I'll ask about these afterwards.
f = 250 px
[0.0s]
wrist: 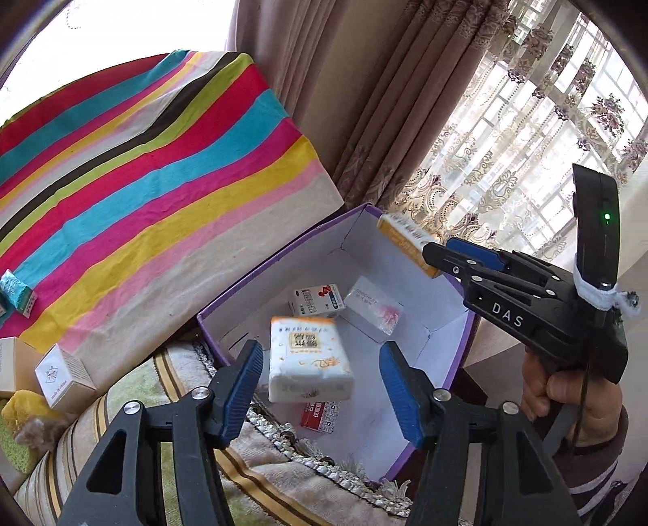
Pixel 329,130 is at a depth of 82.5 cm.
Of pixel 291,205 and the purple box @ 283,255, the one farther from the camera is pixel 291,205.
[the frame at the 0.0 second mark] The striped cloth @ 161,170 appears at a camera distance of 28.7 cm.
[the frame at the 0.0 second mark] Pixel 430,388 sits 7.8 cm from the camera.
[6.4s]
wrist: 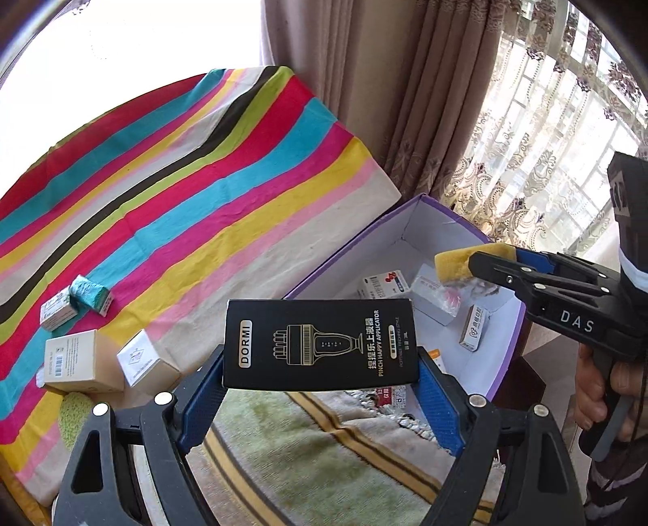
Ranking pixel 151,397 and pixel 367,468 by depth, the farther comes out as pixel 151,397.
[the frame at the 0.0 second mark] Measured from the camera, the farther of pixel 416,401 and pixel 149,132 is pixel 149,132.
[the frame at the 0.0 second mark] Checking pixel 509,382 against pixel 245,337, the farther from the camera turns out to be pixel 509,382.
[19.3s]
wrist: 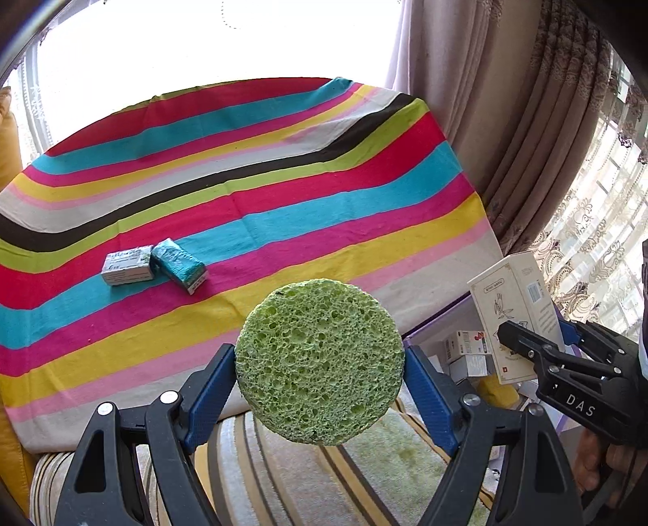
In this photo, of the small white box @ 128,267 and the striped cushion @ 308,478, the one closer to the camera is the striped cushion.
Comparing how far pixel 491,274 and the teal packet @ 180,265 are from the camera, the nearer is pixel 491,274.
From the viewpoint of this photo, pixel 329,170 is 42.2 cm away.
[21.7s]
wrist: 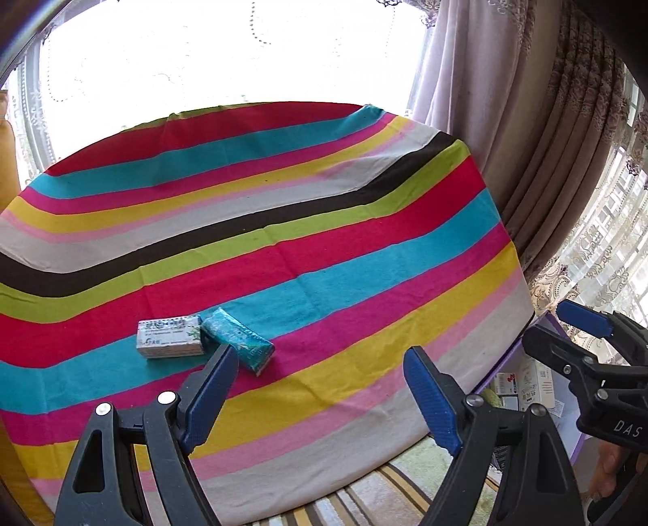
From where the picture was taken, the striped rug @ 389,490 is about 13.9 cm away.
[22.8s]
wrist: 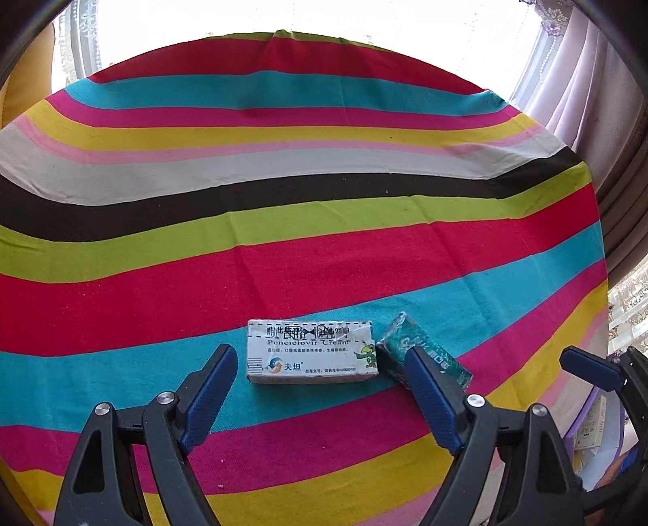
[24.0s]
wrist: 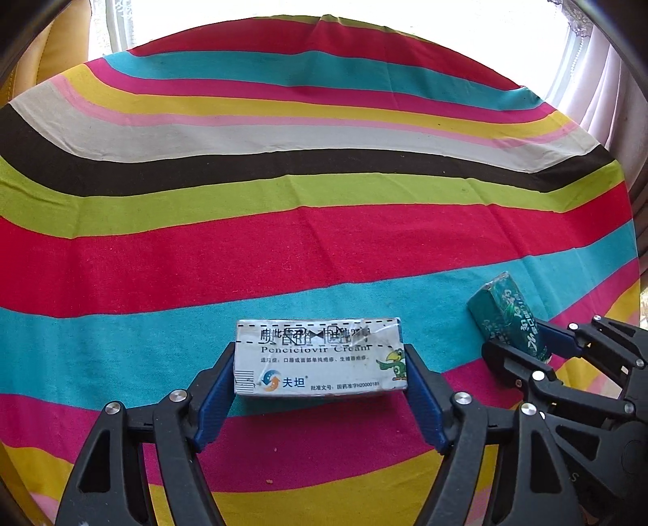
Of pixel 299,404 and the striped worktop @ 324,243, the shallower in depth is pixel 299,404.
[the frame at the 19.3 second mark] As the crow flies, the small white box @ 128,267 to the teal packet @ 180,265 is 7.4 cm.
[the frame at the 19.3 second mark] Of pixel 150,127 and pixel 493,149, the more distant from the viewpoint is pixel 493,149.
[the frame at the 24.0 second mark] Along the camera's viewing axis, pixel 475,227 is 18.7 cm out.
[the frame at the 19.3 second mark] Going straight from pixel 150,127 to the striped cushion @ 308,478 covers 64.6 cm.
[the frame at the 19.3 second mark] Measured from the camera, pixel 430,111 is 38.5 cm away.
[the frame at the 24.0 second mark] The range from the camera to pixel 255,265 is 15.0 cm.
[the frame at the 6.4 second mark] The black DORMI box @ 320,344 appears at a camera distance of 9.7 cm.
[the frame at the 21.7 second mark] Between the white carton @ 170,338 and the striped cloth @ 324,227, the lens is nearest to the white carton.
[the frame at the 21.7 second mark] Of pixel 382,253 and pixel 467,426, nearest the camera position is pixel 467,426.
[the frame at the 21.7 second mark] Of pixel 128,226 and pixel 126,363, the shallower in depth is pixel 126,363.
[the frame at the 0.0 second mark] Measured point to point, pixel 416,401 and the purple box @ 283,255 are 22.6 cm apart.
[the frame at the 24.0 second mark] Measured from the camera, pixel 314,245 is 16.0 cm away.
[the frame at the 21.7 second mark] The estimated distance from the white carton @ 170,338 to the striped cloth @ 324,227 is 26.6 cm.
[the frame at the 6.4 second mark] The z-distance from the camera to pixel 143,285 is 24.5 cm.
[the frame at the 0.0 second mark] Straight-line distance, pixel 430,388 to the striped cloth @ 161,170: 39.7 cm.
